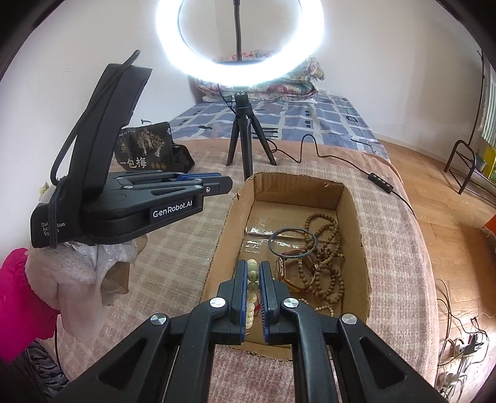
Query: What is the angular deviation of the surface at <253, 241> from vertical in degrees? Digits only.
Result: 86
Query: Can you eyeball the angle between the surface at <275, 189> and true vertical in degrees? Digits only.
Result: 9
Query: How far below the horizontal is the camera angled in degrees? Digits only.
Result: 43
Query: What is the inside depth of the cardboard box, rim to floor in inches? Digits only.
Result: 2.1
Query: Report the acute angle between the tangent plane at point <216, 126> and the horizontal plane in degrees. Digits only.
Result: 0
